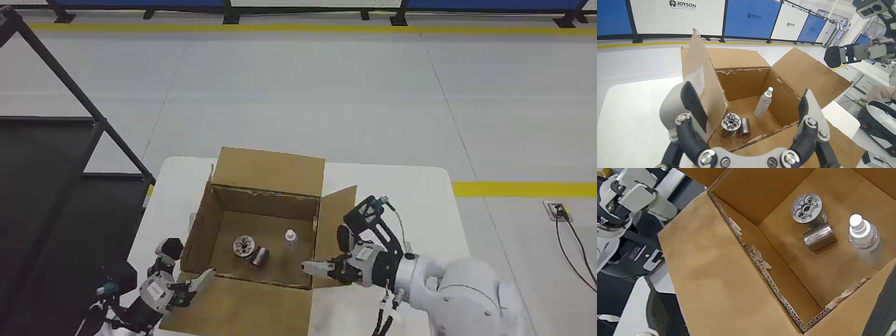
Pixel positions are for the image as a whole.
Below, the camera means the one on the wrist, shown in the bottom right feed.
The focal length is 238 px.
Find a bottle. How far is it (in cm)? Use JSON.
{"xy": [863, 236], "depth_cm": 30.7}
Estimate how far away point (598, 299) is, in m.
0.762
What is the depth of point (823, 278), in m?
0.424
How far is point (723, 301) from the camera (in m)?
0.312
